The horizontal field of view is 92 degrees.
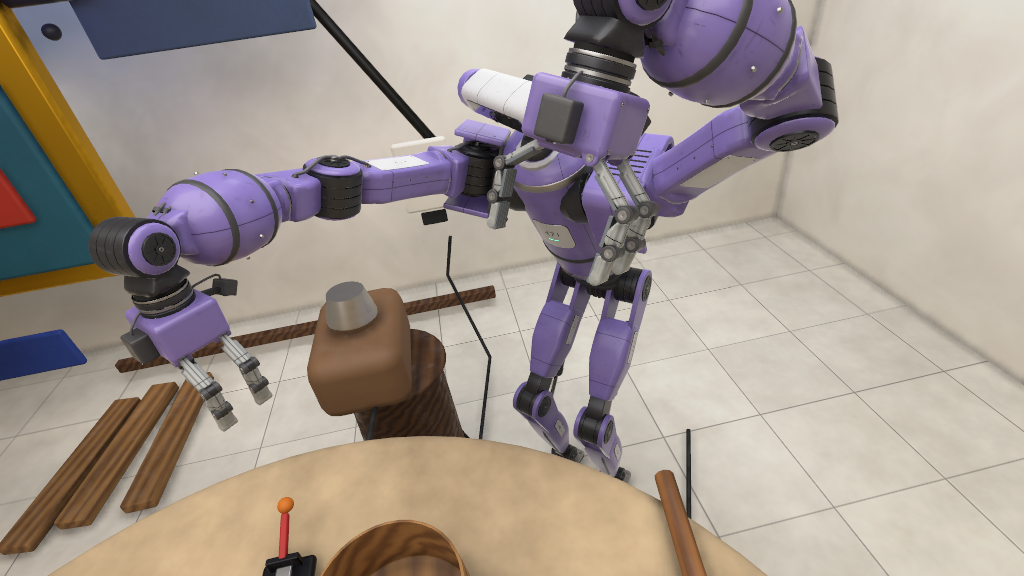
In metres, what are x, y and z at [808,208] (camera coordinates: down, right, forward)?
(-0.460, 1.716, 2.878)

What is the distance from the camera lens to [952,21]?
1.912 metres

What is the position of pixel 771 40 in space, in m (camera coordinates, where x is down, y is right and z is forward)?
(-0.223, 0.234, 0.448)

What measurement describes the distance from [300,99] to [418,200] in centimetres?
80.9

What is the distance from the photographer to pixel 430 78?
2362 millimetres

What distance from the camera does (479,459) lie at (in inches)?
39.74

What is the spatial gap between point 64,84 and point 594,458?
262.5cm

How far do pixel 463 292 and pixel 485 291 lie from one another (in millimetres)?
119

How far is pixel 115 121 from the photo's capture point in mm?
2216

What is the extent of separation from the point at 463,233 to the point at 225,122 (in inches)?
49.71

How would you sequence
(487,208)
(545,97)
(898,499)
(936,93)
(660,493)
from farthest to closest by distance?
1. (936,93)
2. (898,499)
3. (487,208)
4. (660,493)
5. (545,97)

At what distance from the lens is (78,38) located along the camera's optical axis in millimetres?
2033

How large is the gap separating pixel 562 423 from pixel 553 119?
1.347m

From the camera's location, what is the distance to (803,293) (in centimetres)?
252.0

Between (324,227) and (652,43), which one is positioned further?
(324,227)

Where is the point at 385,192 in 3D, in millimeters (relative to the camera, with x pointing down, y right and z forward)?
(-179, -237, 930)

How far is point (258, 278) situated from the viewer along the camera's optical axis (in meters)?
2.751

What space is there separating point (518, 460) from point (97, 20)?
186.2cm

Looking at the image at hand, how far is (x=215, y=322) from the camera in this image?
650 millimetres

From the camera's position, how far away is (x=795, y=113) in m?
0.586

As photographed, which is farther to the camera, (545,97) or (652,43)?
(652,43)

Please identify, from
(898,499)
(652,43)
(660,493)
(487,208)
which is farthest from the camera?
(898,499)
